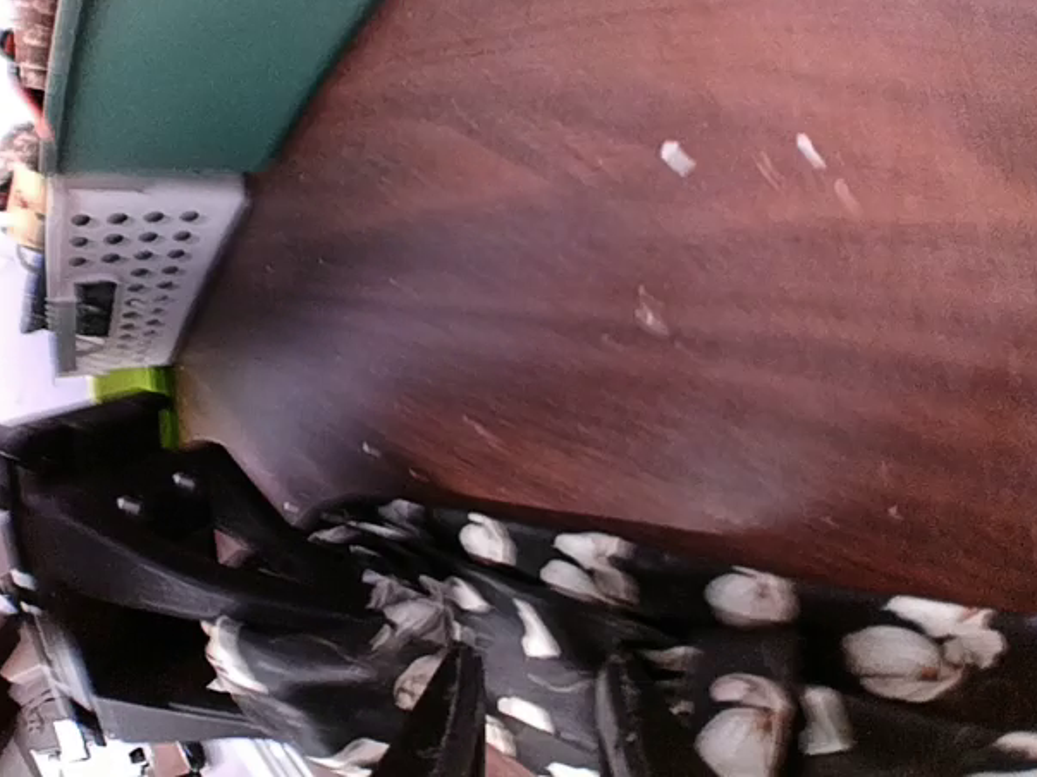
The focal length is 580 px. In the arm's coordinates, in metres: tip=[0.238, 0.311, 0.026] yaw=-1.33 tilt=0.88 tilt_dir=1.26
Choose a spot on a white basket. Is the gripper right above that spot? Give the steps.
White basket: pixel (150, 236)
Going straight down, the gripper lands at: (570, 658)
Offset right in the picture ≈ -0.187 m
Offset up in the picture ≈ 0.110 m
Picture right, in the arm's axes = (cos(yaw), sin(yaw)) = (cos(-1.33), sin(-1.33)) = (0.238, -0.971)
Picture up, in the arm's axes = (-sin(yaw), cos(yaw)) = (0.971, 0.238)
Move = offset right × picture right + offset up × picture up = -0.187 × (0.238, -0.971) + 0.110 × (0.971, 0.238) = (0.062, 0.208) m
Goal = tip + move = (0.238, 0.311) + (0.062, 0.208) = (0.300, 0.519) m
Length of the move = √(0.062² + 0.208²) = 0.217 m
Lined up (within 0.02 m)? 0.217 ≥ 0.02, so no
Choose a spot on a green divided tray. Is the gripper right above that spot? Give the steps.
Green divided tray: pixel (191, 55)
Going straight down, the gripper lands at: (570, 658)
Offset right in the picture ≈ -0.081 m
Offset up in the picture ≈ 0.137 m
Picture right, in the arm's axes = (cos(yaw), sin(yaw)) = (cos(-1.33), sin(-1.33)) = (0.238, -0.971)
Picture up, in the arm's axes = (-sin(yaw), cos(yaw)) = (0.971, 0.238)
Move = offset right × picture right + offset up × picture up = -0.081 × (0.238, -0.971) + 0.137 × (0.971, 0.238) = (0.114, 0.111) m
Goal = tip + move = (0.238, 0.311) + (0.114, 0.111) = (0.352, 0.422) m
Length of the move = √(0.114² + 0.111²) = 0.159 m
Lined up (within 0.02 m)? 0.159 ≥ 0.02, so no
